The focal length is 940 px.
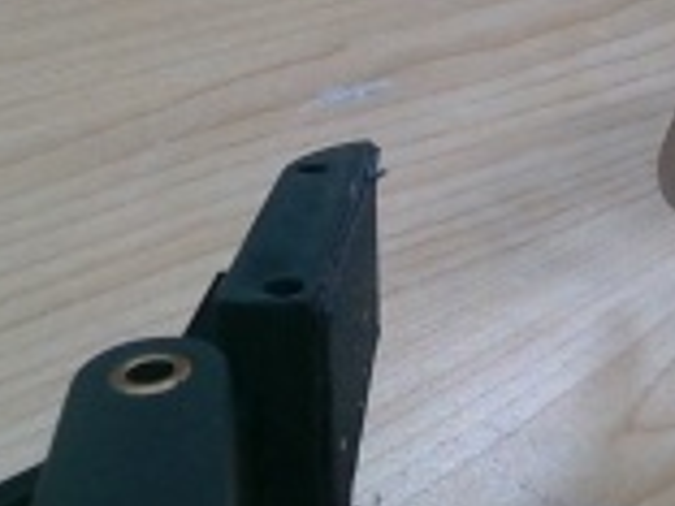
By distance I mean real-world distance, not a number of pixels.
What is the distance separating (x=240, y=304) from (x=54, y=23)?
19.4cm

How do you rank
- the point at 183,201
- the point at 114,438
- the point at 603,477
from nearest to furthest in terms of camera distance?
the point at 114,438 < the point at 603,477 < the point at 183,201

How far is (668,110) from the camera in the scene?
236 mm

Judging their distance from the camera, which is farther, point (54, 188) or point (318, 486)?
point (54, 188)

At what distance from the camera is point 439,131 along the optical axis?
22.4 centimetres

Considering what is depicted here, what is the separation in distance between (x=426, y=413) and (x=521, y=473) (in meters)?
0.02

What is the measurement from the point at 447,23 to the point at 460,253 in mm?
92

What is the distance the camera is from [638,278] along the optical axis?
0.19 meters

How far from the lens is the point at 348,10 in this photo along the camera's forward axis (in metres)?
0.26

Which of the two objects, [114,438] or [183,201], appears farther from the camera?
[183,201]

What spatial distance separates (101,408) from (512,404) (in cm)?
11.1

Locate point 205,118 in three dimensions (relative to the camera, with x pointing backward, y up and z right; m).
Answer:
(-0.222, 0.032, -0.030)

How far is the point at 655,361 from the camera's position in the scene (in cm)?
17.6

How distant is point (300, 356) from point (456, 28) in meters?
0.20

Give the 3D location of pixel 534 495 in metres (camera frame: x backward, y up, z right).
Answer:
(-0.156, -0.040, 0.033)

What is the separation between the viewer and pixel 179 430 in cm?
6.6

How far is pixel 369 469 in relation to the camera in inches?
6.23

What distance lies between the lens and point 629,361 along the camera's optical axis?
17.6cm

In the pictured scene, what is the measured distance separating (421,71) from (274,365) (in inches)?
6.93

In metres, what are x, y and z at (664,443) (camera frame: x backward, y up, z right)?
(-0.163, -0.034, 0.058)

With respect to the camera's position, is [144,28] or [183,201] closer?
[183,201]

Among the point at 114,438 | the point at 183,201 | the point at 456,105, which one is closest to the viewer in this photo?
the point at 114,438

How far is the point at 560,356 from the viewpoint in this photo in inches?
6.94
